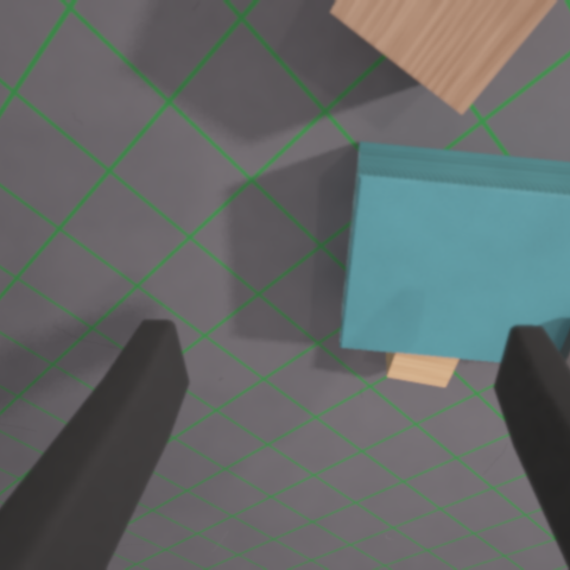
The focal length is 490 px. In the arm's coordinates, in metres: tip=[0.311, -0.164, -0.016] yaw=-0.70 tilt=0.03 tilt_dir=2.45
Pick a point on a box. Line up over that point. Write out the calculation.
Box: pixel (524, 252)
Where the gripper would land: (350, 212)
Gap right in the image ~ 0.056 m
Gap up in the image ~ 0.003 m
Image right, in the arm's axes = (cos(yaw), sin(yaw)) = (cos(-0.70), sin(-0.70)) = (0.765, -0.644)
Image up, in the arm's axes = (-sin(yaw), cos(yaw)) = (0.644, 0.765)
Move = gap right * image right + gap up * image up = 0.056 * (0.765, -0.644) + 0.003 * (0.644, 0.765) = (0.045, -0.034) m
Target = tip + move = (0.311, -0.164) + (0.045, -0.034) = (0.356, -0.198) m
Distance to move = sqrt(0.045**2 + (-0.034)**2) = 0.056 m
Lined up before the move (within 0.02 m)? 0.056 >= 0.02, so no
